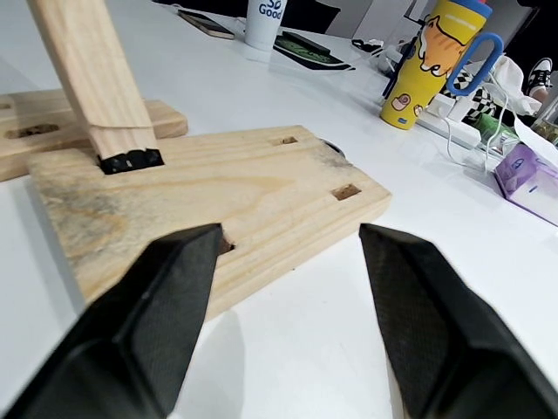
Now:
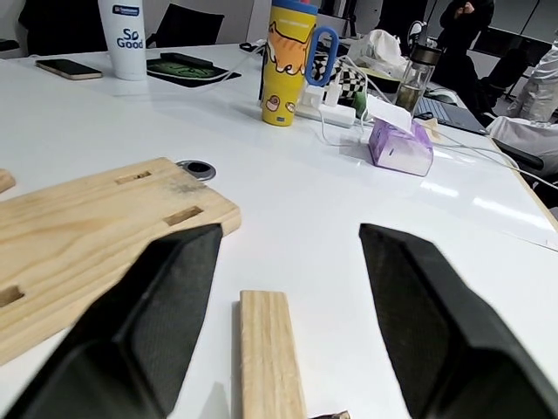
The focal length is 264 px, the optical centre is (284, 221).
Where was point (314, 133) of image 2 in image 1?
[434, 145]
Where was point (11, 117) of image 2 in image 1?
[159, 53]
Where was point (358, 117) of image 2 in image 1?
[483, 140]
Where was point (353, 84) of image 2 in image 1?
[483, 104]
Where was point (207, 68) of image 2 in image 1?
[323, 55]
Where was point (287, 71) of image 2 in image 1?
[432, 71]
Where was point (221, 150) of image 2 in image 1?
[345, 137]
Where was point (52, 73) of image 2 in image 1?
[192, 25]
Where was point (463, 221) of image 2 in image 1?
out of view
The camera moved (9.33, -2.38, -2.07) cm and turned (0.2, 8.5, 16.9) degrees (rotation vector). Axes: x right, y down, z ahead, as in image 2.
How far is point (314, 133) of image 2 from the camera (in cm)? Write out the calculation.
In image 1: (434, 145)
Lens distortion: small
With the camera's turn undone = (434, 145) rotated by (-0.2, -8.5, -16.9) degrees = (360, 118)
Shift in x = 360 − 314 = 46 px
Pixels from centre = 360 − 284 = 76 px
Depth = (focal length × move right − pixels from centre × move ahead) ÷ shift = (264 × 9.33 − 76 × (-2.07)) ÷ 46 = (2463.12 − (-157.32)) ÷ 46 = 2620.44 ÷ 46 = 57.0 cm
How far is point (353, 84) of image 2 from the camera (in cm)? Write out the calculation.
In image 1: (483, 104)
Lens distortion: small
With the camera's turn undone = (483, 104) rotated by (-0.2, -8.5, -16.9) degrees = (390, 72)
Shift in x = 390 − 353 = 37 px
Pixels from centre = 390 − 284 = 106 px
Depth = (focal length × move right − pixels from centre × move ahead) ÷ shift = (264 × 9.33 − 106 × (-2.07)) ÷ 37 = (2463.12 − (-219.42)) ÷ 37 = 2682.54 ÷ 37 = 72.5 cm
